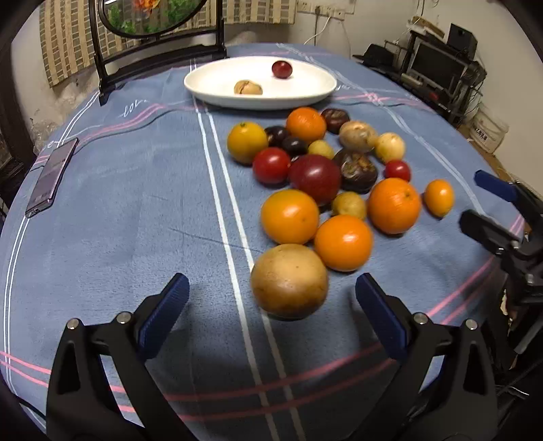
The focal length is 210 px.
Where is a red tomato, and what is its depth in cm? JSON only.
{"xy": [272, 163], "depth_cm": 16.2}
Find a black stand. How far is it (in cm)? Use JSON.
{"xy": [217, 51], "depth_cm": 42.6}
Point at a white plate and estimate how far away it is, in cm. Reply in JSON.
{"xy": [212, 81], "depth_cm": 31.1}
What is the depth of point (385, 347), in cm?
6.7
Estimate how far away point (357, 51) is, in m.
1.04
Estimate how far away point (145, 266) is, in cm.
12.7
